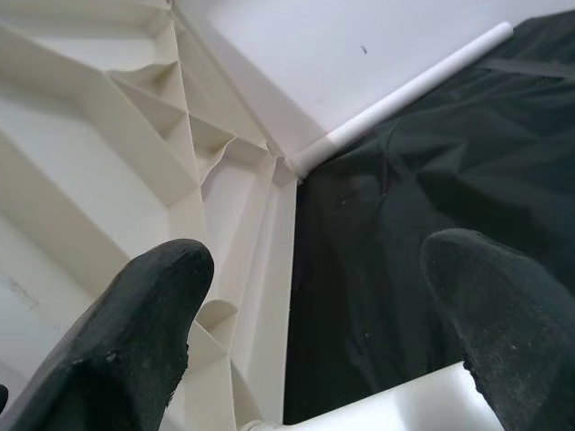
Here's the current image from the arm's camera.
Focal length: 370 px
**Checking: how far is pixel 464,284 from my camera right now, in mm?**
84mm

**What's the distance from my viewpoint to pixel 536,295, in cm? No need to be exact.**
6cm

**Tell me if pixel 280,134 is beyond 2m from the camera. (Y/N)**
N

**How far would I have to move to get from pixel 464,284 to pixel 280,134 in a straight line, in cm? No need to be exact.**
58cm

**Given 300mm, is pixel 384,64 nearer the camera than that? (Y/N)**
N

